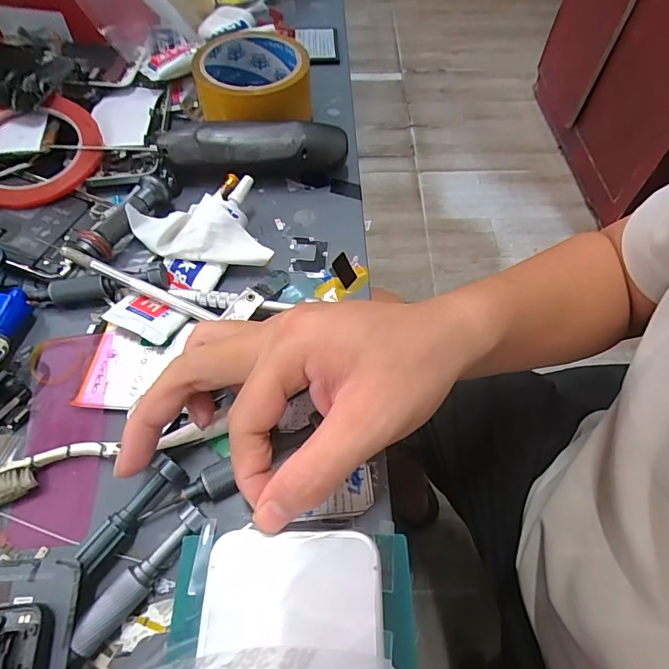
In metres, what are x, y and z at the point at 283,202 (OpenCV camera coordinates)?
(-0.040, -0.104, 0.347)

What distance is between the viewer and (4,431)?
24.7 centimetres

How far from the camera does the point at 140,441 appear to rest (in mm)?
210

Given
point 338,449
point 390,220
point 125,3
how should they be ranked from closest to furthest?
point 338,449 → point 125,3 → point 390,220

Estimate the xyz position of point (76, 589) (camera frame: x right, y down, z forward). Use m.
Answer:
(-0.116, 0.114, 0.197)

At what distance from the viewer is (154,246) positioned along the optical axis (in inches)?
12.00

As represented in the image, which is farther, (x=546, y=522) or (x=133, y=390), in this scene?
(x=546, y=522)

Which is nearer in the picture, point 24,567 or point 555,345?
point 24,567

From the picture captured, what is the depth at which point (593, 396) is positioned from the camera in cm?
48.5

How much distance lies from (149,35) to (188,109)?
0.328ft

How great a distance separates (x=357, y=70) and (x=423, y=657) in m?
2.11

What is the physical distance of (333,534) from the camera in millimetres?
205

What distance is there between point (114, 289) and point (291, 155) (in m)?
0.16

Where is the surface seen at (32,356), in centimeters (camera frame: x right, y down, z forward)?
(-18.6, 1.4, 27.0)

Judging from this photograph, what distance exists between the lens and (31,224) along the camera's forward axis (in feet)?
1.05

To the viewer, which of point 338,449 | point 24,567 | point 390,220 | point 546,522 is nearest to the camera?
point 338,449

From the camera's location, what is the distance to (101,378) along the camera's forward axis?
0.26 m

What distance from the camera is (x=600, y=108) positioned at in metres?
1.22

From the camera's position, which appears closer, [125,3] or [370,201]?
[125,3]

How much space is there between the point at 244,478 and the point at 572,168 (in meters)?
1.59

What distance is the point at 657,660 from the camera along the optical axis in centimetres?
24.1

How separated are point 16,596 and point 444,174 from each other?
1.51 metres

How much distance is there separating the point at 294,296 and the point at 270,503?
0.15 meters
